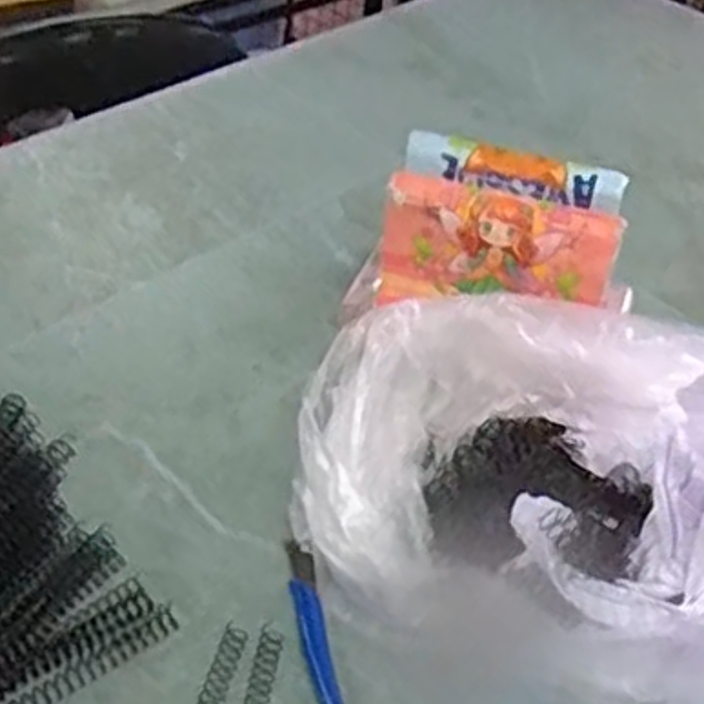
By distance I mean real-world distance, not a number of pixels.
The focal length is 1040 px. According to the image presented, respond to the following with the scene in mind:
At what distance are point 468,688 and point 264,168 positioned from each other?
1.825 feet

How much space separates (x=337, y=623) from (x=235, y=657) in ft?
0.194

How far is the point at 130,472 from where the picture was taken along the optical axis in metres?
0.634

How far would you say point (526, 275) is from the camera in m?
0.702

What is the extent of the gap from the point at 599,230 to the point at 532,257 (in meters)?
0.046

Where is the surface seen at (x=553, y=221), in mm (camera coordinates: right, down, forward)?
(127, -81, 674)

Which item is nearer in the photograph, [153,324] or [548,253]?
[548,253]

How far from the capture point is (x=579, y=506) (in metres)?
0.577

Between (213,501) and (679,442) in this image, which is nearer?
(679,442)

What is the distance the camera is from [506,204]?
0.677m

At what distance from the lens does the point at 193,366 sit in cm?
71.9

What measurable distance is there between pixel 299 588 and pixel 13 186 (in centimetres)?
48.9

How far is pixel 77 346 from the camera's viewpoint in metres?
0.743

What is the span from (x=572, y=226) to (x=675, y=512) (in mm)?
217

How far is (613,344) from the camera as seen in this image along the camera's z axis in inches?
21.68

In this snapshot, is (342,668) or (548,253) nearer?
(342,668)

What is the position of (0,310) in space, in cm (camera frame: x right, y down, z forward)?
(-25.3, -3.0, 74.3)

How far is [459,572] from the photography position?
552 millimetres

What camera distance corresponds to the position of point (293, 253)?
84.6 cm

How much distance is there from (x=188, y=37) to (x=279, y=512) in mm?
886

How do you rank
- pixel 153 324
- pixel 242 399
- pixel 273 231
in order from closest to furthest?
pixel 242 399, pixel 153 324, pixel 273 231

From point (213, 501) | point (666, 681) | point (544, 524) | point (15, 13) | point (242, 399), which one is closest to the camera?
point (666, 681)

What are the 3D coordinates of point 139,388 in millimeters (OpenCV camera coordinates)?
(-144, 25, 699)
